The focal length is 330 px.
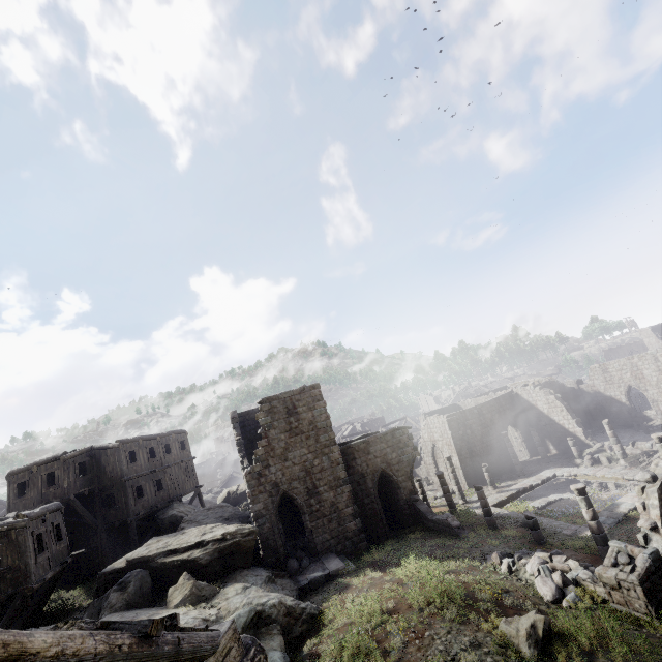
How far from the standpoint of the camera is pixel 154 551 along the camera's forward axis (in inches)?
677

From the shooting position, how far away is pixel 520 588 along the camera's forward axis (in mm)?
12688

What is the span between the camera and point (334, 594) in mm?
15266

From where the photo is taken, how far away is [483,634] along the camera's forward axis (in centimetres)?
1016

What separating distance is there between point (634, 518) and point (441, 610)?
14.3 metres

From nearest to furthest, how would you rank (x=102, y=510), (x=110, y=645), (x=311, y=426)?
(x=110, y=645)
(x=311, y=426)
(x=102, y=510)

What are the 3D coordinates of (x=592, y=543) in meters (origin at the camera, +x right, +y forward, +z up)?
(12.74, 16.14, -10.37)

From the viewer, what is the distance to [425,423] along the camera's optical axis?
36094 mm

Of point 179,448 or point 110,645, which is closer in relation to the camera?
point 110,645

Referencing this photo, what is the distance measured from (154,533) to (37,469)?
34.7 feet

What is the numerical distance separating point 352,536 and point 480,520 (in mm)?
9255

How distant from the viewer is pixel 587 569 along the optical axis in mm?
12656

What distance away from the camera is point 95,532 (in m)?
23.9

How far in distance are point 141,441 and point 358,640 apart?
24.3 metres

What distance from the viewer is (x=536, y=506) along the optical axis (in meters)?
23.9

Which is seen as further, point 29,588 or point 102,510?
point 102,510

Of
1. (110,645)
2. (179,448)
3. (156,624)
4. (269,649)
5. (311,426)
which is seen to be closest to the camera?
(110,645)

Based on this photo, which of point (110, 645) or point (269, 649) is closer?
point (110, 645)

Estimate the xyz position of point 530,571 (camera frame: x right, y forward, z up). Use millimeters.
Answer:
(8192, 13617, -9894)

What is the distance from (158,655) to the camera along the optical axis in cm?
307

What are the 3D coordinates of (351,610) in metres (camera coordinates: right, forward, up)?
(0.77, 12.57, -10.63)

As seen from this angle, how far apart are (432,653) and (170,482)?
26.5 metres

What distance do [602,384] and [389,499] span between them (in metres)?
29.5
